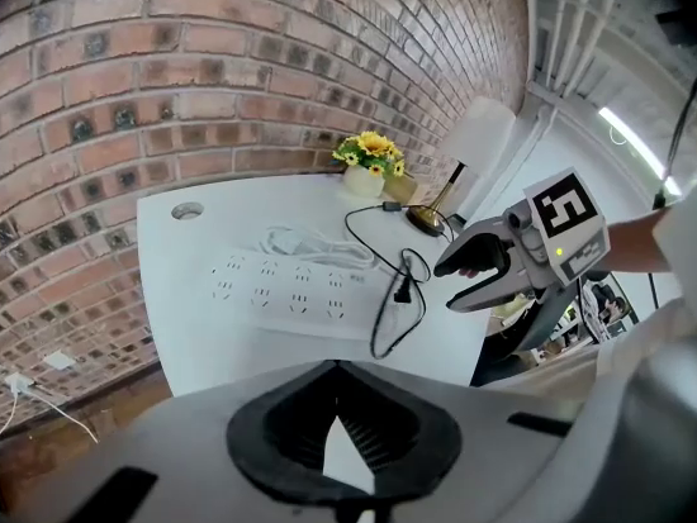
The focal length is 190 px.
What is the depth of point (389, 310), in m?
0.281
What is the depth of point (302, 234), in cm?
27.1
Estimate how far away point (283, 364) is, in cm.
18.6
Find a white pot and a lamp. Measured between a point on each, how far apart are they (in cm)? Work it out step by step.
White pot: pixel (365, 185), depth: about 52.0 cm
Lamp: pixel (475, 142), depth: about 33.6 cm
Difference in the image plane: about 24.6 cm
Depth difference = 52.0 - 33.6 = 18.4 cm
Distance = sqrt(difference in the image plane^2 + depth difference^2) = sqrt(24.6^2 + 18.4^2) = 30.7 cm
